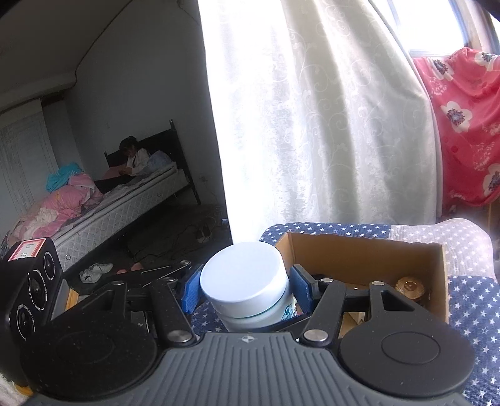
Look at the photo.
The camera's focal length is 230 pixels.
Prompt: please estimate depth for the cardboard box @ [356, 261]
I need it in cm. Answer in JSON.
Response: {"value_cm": 38.5}

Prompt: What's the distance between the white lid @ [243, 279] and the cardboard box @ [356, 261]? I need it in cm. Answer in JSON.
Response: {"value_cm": 35.1}

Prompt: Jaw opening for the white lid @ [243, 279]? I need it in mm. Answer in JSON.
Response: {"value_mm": 39}

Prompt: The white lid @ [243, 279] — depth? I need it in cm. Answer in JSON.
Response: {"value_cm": 10.3}

